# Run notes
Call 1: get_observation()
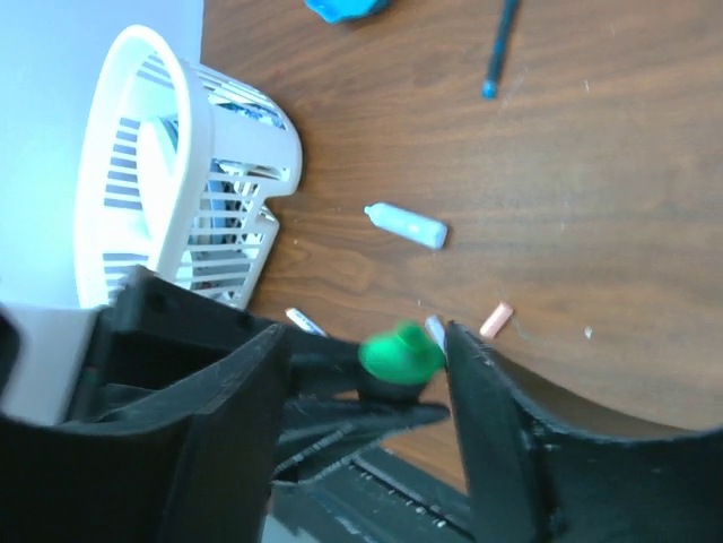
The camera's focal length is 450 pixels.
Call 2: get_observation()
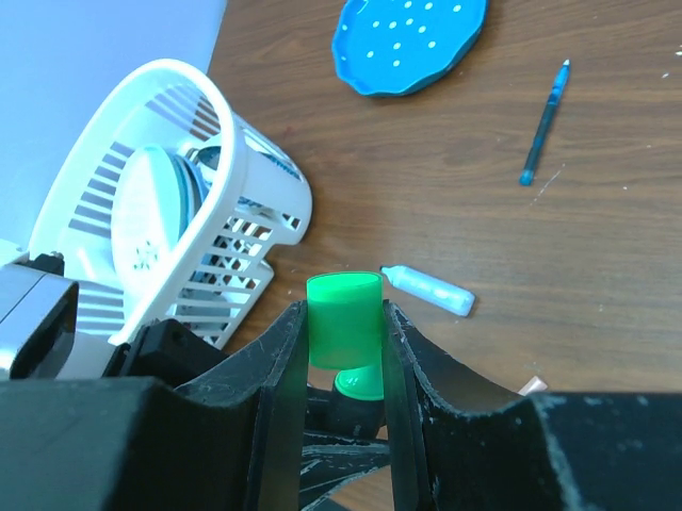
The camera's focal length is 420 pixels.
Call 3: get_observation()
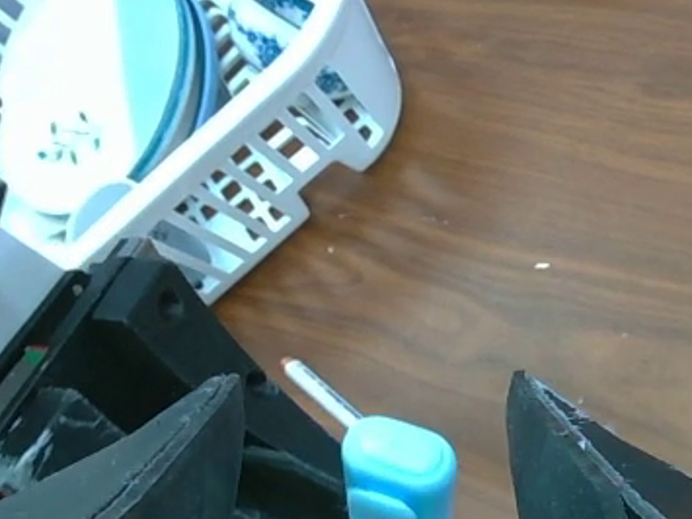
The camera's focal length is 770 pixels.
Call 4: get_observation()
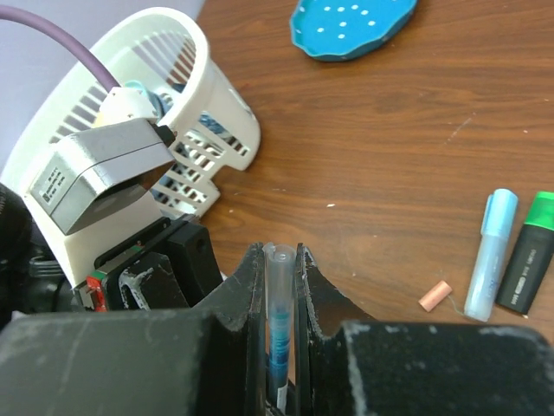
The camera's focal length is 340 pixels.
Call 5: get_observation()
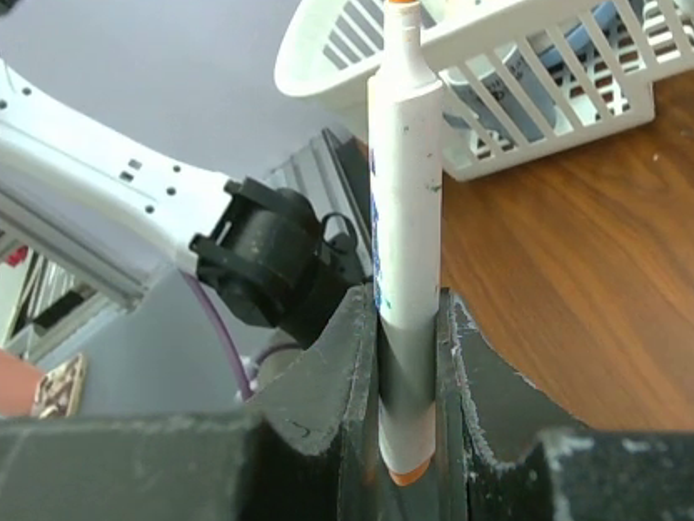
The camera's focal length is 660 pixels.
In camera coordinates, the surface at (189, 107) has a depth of 0.730 m.
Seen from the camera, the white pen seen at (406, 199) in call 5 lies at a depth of 0.110 m.
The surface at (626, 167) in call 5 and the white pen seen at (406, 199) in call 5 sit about 0.405 m from each other.
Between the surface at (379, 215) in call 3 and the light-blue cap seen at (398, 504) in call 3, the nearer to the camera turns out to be the light-blue cap seen at (398, 504) in call 3.
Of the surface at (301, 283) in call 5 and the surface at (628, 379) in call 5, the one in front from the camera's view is the surface at (628, 379) in call 5.
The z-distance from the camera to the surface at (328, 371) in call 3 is 0.517 m.
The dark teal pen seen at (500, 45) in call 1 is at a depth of 0.352 m.
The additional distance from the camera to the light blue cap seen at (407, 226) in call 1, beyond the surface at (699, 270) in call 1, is 0.142 m.
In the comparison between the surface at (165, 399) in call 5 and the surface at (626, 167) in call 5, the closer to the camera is the surface at (626, 167) in call 5.
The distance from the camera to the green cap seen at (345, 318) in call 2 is 0.136 m.
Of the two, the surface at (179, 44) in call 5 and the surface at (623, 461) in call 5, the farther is the surface at (179, 44) in call 5.
